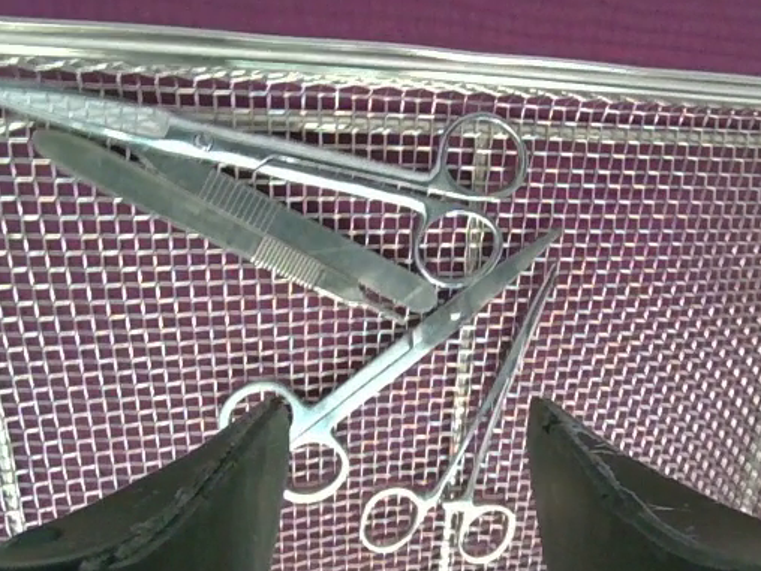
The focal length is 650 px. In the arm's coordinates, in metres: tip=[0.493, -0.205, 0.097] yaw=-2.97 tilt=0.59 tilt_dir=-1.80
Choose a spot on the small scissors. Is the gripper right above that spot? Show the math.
Small scissors: pixel (315, 418)
Where the gripper would land: (350, 315)
Error right in the image ≈ -0.014 m
Error up in the image ≈ -0.037 m
Image right, in the arm's axes = (cos(yaw), sin(yaw)) = (cos(-2.97), sin(-2.97)) = (-0.985, -0.171)
Image up, in the arm's axes = (-sin(yaw), cos(yaw)) = (0.171, -0.985)
Move = error right × image right + error up × image up = -0.014 × (-0.985, -0.171) + (-0.037) × (0.171, -0.985) = (0.007, 0.039) m
Goal = tip + move = (0.493, -0.205) + (0.007, 0.039) = (0.500, -0.166) m
Distance to move = √(0.007² + 0.039²) = 0.040 m
Lined up (within 0.02 m)? 0.040 ≥ 0.02, so no
